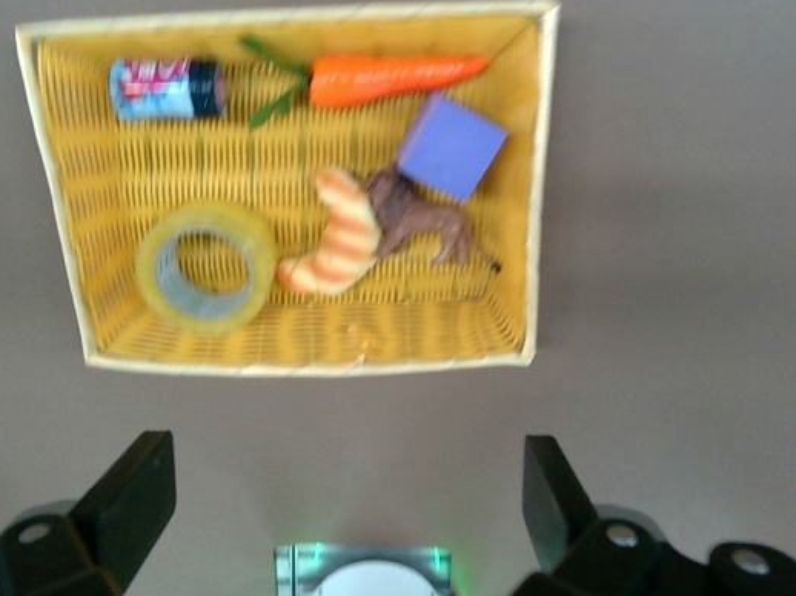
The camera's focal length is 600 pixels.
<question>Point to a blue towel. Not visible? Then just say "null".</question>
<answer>null</answer>
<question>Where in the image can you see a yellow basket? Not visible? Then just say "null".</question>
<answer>(59, 191)</answer>
